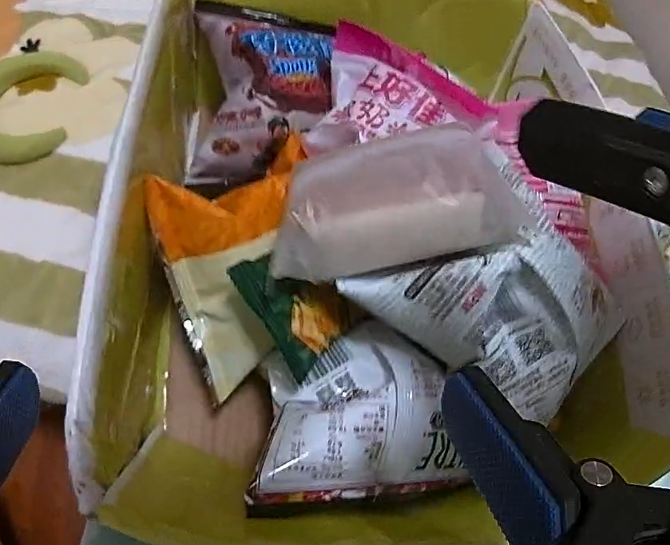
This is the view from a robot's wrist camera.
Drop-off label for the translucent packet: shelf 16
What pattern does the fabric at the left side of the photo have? It has wide green and white stripes.
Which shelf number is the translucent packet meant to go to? The translucent packet should go to shelf 16.
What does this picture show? It shows an open box holding several snack packets, with dark gripper parts reaching in at the edges of the view.
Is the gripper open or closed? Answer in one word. Open
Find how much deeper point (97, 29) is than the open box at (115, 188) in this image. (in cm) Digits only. 42.6
